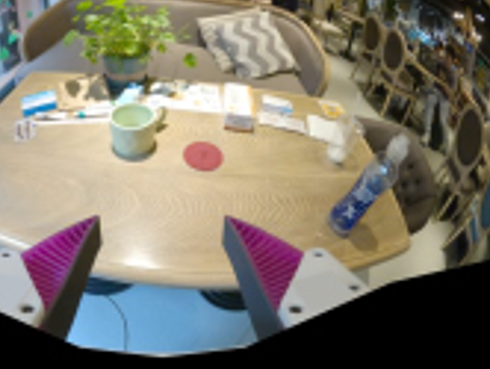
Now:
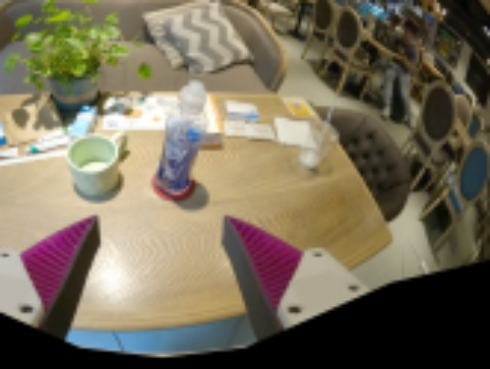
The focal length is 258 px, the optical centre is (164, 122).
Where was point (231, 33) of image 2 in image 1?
[279, 42]
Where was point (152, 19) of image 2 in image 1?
[205, 24]
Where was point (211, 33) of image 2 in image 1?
[259, 41]
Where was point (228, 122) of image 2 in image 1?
[263, 113]
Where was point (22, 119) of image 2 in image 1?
[74, 89]
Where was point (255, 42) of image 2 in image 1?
[301, 53]
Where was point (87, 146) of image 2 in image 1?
[129, 112]
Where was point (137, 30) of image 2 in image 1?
[190, 33]
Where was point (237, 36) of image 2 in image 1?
[284, 46]
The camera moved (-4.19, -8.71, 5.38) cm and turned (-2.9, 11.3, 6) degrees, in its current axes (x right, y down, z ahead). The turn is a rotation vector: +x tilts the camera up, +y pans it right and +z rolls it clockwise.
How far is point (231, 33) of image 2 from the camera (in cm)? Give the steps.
Match in image 1: (279, 42)
Lens distortion: too large to triangulate
Estimated depth ≈ 141.2 cm
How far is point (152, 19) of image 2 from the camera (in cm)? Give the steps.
Match in image 1: (205, 24)
Lens distortion: too large to triangulate
Estimated depth ≈ 145.5 cm
